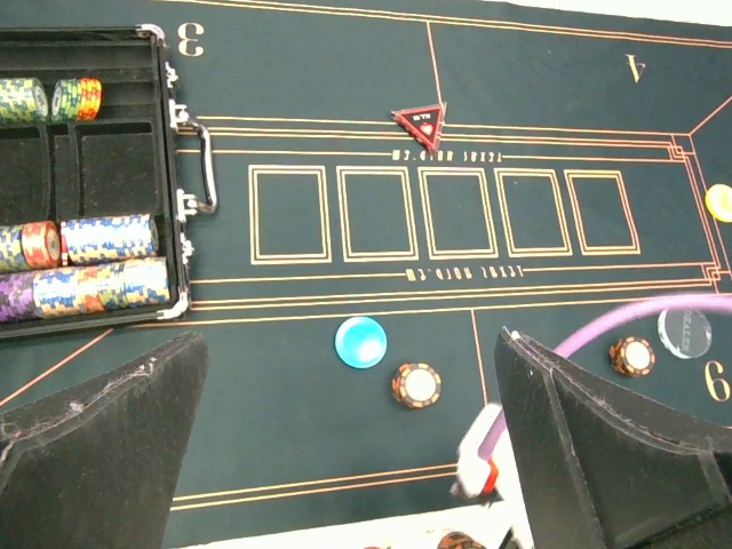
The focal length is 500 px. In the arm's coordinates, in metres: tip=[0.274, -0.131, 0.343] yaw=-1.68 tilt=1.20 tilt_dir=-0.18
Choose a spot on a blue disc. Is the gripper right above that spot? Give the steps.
Blue disc: pixel (360, 336)
Spot straight below the gripper: (294, 413)
Offset right in the picture ≈ 0.059 m
Offset up in the picture ≈ 0.073 m
Picture right, in the arm's axes = (cos(yaw), sin(yaw)) = (cos(-1.68), sin(-1.68)) = (-0.109, -0.994)
Picture up, in the arm's axes = (-sin(yaw), cos(yaw)) = (0.994, -0.109)
Move = offset right × picture right + offset up × picture up = 0.059 × (-0.109, -0.994) + 0.073 × (0.994, -0.109) = (0.066, -0.067) m
Target = tip + move = (0.274, -0.131) + (0.066, -0.067) = (0.340, -0.198) m
Distance to move = √(0.066² + (-0.067)²) = 0.094 m
Lined up (within 0.02 m)? 0.094 ≥ 0.02, so no
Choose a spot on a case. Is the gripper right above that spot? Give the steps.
Case: pixel (88, 168)
Spot straight below the gripper: (294, 413)
Offset right in the picture ≈ -0.208 m
Offset up in the picture ≈ 0.222 m
Picture right, in the arm's axes = (cos(yaw), sin(yaw)) = (cos(-1.68), sin(-1.68)) = (-0.109, -0.994)
Picture up, in the arm's axes = (-sin(yaw), cos(yaw)) = (0.994, -0.109)
Move = offset right × picture right + offset up × picture up = -0.208 × (-0.109, -0.994) + 0.222 × (0.994, -0.109) = (0.243, 0.183) m
Target = tip + move = (0.274, -0.131) + (0.243, 0.183) = (0.517, 0.052) m
Distance to move = √(0.243² + 0.183²) = 0.304 m
Lined up (within 0.02 m)? 0.304 ≥ 0.02, so no
